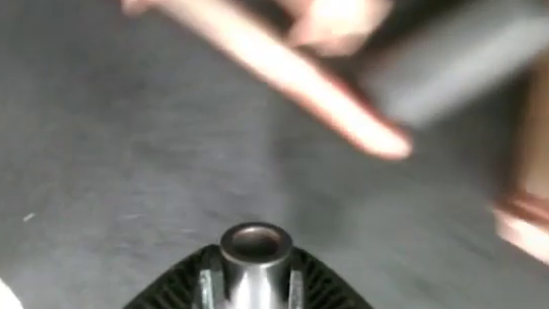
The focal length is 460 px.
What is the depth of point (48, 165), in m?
0.158
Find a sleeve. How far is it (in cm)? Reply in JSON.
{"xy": [470, 35], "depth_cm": 10.4}
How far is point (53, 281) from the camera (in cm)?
19.0
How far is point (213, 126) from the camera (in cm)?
13.5
